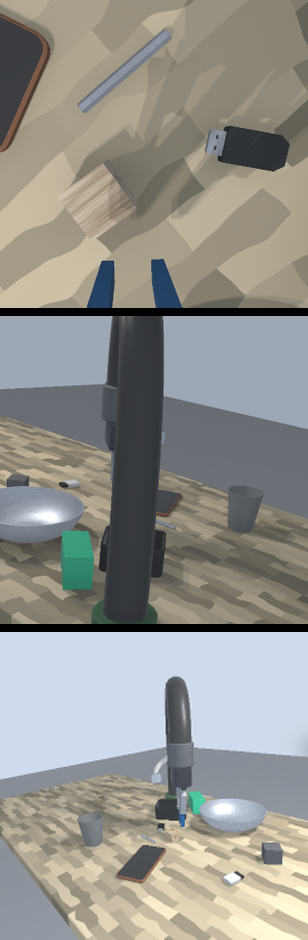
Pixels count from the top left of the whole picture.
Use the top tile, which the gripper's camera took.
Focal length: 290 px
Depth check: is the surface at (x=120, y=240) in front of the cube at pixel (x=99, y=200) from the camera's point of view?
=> no
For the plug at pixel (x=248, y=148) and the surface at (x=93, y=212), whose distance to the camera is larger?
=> the plug at pixel (x=248, y=148)
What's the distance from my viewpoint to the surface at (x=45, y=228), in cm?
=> about 17.1 cm
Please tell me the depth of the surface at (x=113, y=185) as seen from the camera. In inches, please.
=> about 5.7 in
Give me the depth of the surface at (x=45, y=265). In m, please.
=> about 0.173 m
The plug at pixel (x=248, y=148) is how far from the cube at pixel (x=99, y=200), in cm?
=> about 8.6 cm
